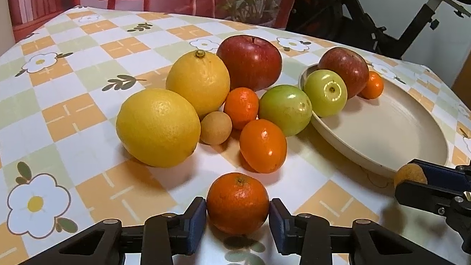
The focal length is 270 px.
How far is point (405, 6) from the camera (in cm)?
108.8
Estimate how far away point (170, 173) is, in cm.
19.3
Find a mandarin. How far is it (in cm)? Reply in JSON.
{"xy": [237, 202], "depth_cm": 14.2}
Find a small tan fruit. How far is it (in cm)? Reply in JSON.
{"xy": [215, 127], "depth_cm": 20.6}
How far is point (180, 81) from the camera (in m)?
0.202
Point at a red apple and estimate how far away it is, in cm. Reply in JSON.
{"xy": [250, 61], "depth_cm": 24.5}
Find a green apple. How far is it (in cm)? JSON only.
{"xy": [286, 110], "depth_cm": 21.2}
